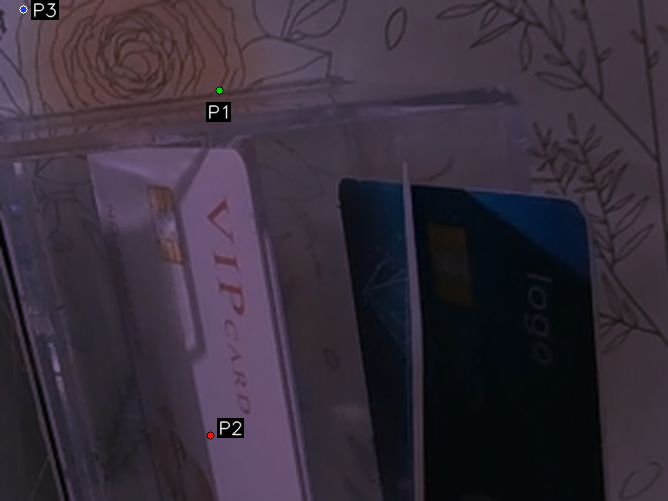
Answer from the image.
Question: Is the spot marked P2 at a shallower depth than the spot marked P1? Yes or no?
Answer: Yes.

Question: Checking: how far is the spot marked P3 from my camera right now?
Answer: 0.164 m.

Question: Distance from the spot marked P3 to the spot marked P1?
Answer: 0.037 m.

